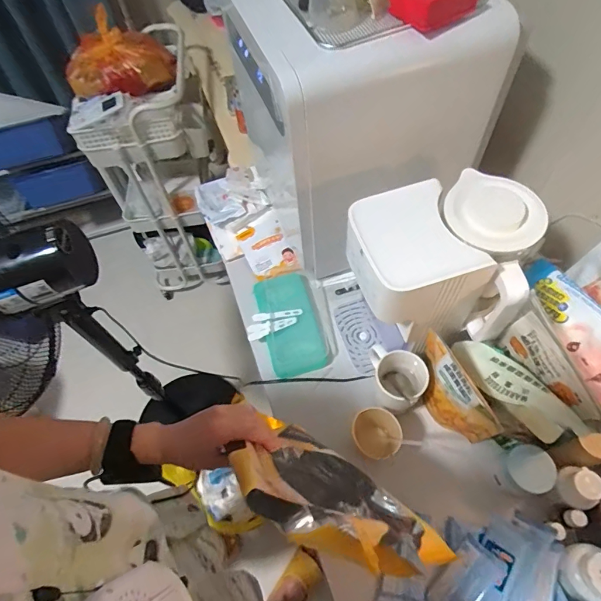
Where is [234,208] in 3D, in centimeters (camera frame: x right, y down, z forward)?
(-14.4, -20.1, 88.8)

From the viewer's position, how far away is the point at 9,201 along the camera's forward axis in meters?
1.409

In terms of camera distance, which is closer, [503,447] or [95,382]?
[503,447]

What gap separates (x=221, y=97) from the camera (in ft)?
3.853

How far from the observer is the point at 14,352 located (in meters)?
0.711

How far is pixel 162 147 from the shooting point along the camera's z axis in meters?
1.080

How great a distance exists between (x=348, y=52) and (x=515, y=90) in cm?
45.3

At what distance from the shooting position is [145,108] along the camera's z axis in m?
0.989

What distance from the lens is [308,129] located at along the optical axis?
1.702 ft

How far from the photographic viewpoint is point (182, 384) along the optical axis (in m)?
1.424

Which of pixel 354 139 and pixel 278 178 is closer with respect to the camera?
pixel 354 139

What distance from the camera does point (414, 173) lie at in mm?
655

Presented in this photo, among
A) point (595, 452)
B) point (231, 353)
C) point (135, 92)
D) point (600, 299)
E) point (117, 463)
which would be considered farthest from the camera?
point (231, 353)

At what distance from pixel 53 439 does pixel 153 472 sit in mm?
125

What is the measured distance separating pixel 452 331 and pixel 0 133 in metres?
1.396

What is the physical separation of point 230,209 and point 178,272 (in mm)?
725

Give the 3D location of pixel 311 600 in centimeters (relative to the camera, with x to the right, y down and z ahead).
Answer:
(3.0, 84.4, 114.1)

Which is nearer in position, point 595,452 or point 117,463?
point 117,463

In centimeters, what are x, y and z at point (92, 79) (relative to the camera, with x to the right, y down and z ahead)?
(-50.1, -53.4, 97.9)

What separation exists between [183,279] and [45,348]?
2.866 feet

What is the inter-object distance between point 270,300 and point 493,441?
1.508 feet

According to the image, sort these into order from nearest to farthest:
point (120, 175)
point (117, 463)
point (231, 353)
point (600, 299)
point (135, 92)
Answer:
point (117, 463) < point (600, 299) < point (135, 92) < point (120, 175) < point (231, 353)

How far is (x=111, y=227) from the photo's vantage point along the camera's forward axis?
1.707m
